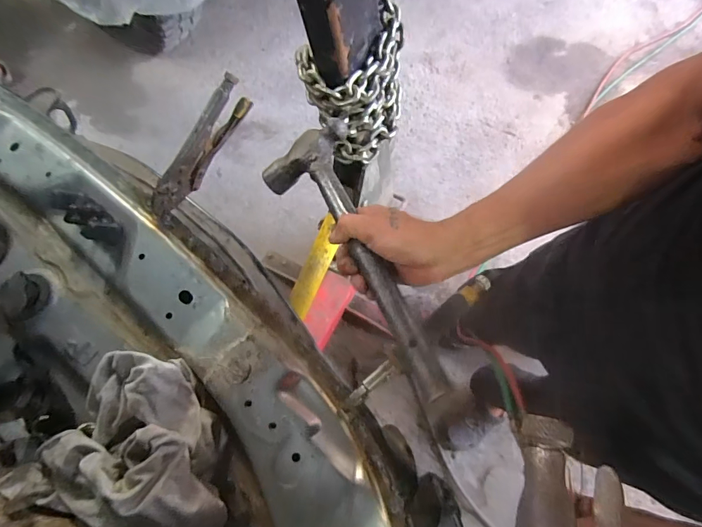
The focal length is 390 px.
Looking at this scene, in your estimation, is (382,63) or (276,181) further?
(382,63)

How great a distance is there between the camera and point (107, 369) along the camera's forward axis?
1.471 ft

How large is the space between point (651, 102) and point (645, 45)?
186.0 cm

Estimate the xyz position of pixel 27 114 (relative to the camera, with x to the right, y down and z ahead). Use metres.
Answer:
(-0.521, -0.239, 0.632)

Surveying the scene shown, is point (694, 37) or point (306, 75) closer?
point (306, 75)

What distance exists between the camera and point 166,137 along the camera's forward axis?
1.609m

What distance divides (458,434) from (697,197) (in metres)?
1.078

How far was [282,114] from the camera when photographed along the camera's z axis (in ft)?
5.153

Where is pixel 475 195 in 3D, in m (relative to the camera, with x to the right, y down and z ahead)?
(0.445, -0.243, 1.400)

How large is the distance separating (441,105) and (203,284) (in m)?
1.400

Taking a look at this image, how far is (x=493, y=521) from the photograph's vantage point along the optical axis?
3.473 ft

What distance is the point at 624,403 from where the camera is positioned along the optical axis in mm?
356

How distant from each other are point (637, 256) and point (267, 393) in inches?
15.26

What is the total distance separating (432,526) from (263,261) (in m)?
0.937

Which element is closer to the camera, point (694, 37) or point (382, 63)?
point (382, 63)

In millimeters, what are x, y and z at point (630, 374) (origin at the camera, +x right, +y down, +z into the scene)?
(241, 96, 338)

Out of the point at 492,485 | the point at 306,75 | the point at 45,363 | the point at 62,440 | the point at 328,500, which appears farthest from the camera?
the point at 492,485

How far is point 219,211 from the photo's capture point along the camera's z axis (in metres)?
1.452

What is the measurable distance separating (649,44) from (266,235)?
1791mm

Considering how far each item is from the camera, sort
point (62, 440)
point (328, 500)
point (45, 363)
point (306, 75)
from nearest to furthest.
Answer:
1. point (328, 500)
2. point (62, 440)
3. point (45, 363)
4. point (306, 75)

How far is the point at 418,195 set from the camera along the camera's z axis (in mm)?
1420

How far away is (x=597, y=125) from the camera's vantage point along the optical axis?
33.2 centimetres

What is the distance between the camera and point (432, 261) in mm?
372
